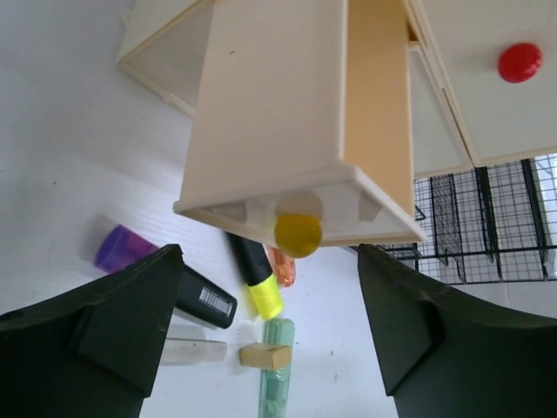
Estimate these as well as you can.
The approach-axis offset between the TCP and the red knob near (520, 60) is 0.086 metres.
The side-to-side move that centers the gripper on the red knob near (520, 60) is 0.128 metres right.
